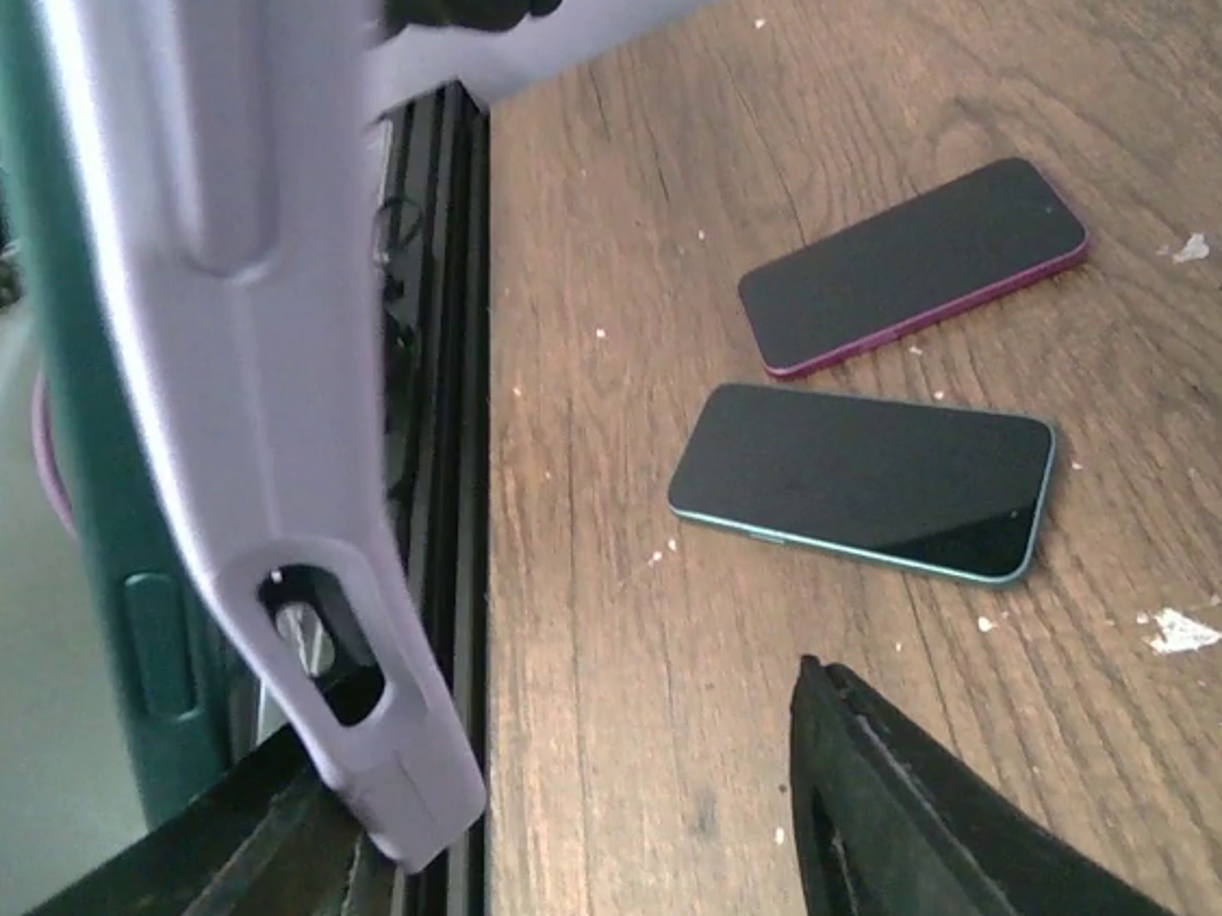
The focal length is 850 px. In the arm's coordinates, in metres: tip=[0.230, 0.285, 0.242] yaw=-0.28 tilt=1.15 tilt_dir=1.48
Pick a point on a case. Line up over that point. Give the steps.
Case: pixel (222, 326)
Spot straight below the gripper: (602, 715)
Offset right in the picture ≈ 0.006 m (measured parallel to the ground, though from here the point appears left of the landing spot)
Offset up in the picture ≈ -0.002 m
Picture right, in the arm's axes = (cos(yaw), sin(yaw)) = (cos(-0.28), sin(-0.28)) = (0.961, -0.276)
Picture up, in the arm's axes = (-sin(yaw), cos(yaw)) = (0.276, 0.961)
Move = offset right × picture right + offset up × picture up = 0.006 × (0.961, -0.276) + (-0.002) × (0.276, 0.961) = (0.005, -0.004) m
Target = tip + move = (0.230, 0.285) + (0.005, -0.004) = (0.235, 0.281) m
Distance to move = √(0.005² + (-0.004)²) = 0.006 m
Already lined up (within 0.02 m)? 0.006 < 0.02, so yes
